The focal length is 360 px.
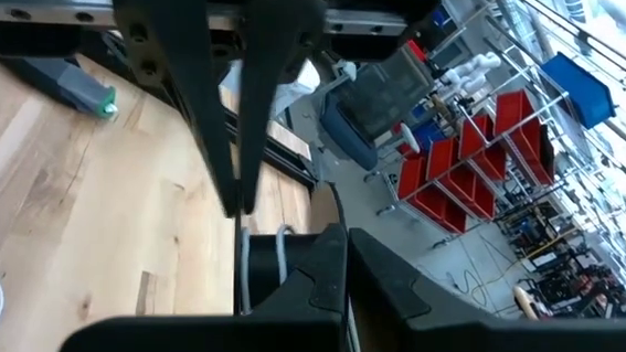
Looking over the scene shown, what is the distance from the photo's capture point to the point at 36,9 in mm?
128

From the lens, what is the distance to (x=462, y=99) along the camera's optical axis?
3.409m

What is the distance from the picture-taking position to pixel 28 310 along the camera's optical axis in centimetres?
31.6

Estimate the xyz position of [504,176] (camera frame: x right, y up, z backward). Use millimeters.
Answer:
(1704, -1, -3180)

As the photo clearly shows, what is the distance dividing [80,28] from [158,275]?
346 mm

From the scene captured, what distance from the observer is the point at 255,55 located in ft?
0.431

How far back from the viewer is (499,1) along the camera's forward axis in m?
4.907

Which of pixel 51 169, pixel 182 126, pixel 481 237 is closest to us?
pixel 51 169

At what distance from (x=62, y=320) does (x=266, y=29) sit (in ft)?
1.151

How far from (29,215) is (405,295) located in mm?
426

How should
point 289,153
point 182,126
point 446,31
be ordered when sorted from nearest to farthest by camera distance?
point 182,126 → point 289,153 → point 446,31

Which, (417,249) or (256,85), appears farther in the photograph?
(417,249)

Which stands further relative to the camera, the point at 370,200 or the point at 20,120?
the point at 370,200

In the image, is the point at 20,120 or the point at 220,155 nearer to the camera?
the point at 220,155

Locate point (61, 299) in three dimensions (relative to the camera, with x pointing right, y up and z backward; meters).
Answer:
(-0.242, -0.119, -0.339)

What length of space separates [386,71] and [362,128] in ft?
1.354

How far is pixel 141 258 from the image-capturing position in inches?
16.84

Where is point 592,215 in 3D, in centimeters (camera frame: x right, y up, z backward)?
(337.0, -48.0, -427.3)

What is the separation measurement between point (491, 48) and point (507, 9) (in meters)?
0.523

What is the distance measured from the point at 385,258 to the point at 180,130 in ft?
1.958

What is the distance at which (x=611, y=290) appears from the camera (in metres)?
3.834

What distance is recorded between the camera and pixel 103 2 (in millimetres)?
133

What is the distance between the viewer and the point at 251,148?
0.131 metres
